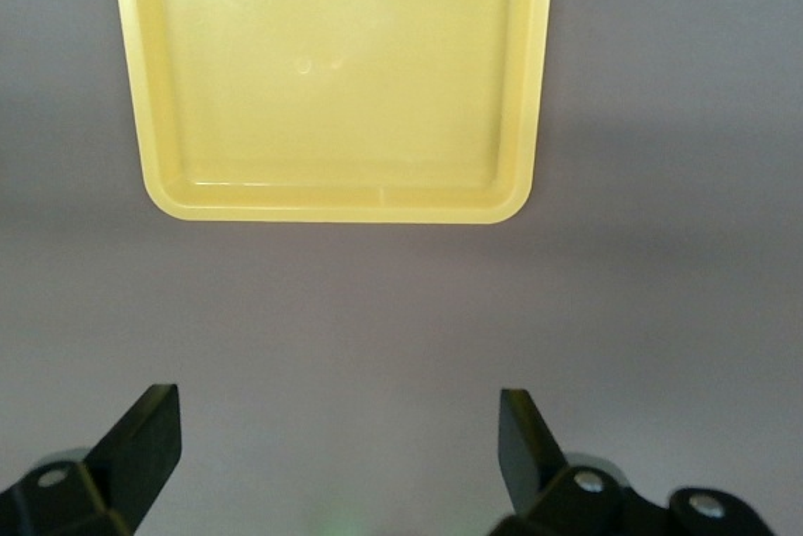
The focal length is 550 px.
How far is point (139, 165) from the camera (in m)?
0.49
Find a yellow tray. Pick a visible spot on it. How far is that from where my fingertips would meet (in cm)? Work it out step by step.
Where the fingertips would meet: pixel (344, 398), depth ≈ 16.4 cm
Yellow tray: pixel (335, 40), depth ≈ 45.5 cm
Ahead = object depth - fingertip depth = 45.5 - 16.4 = 29.1 cm
Right of the fingertips ≈ -2.7 cm
Down from the fingertips ≈ -19.4 cm
Total distance = √(ahead² + right² + down²) = √(29.1² + (-2.7)² + (-19.4)²) = 35.1 cm
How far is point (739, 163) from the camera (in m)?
0.48
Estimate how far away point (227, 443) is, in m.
0.59
